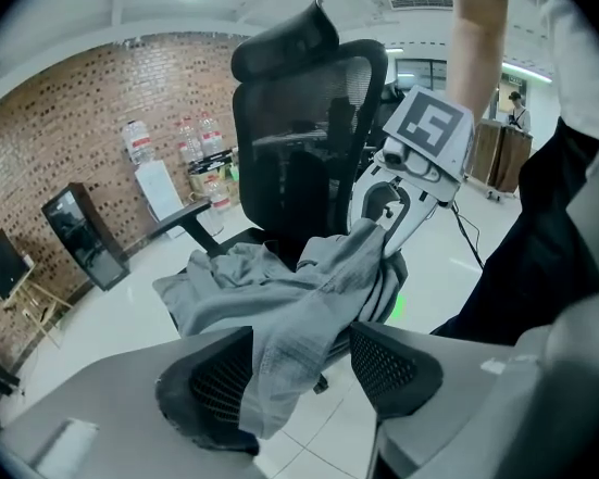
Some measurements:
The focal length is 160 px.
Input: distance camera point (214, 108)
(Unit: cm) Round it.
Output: 167
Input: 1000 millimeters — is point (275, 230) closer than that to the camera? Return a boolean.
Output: True
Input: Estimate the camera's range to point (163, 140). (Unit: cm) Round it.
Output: 138
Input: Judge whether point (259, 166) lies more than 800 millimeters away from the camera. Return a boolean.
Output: False
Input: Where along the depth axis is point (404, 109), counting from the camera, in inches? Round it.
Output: 5
